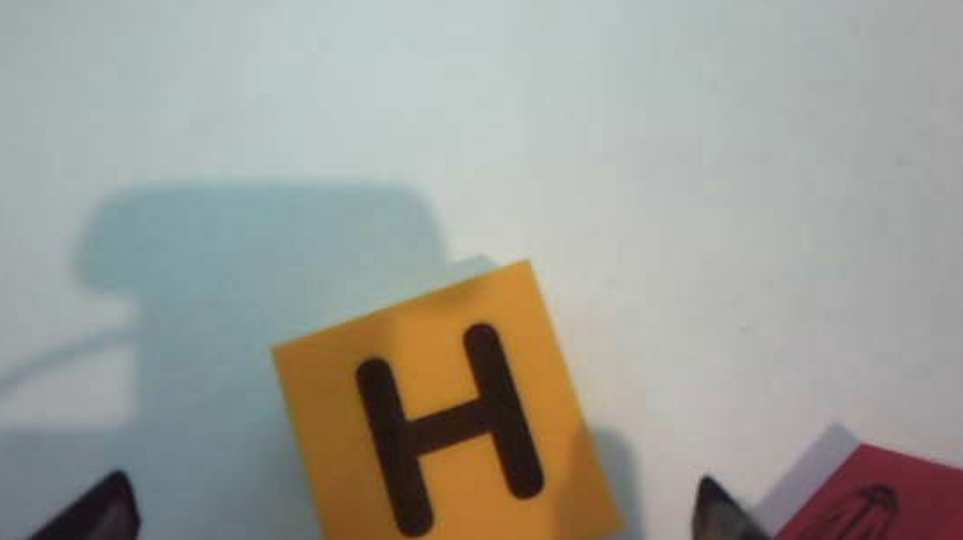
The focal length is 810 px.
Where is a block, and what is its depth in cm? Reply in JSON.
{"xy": [448, 451], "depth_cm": 14.2}
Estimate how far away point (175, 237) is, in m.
0.200
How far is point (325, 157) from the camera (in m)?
0.204
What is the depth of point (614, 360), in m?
0.196
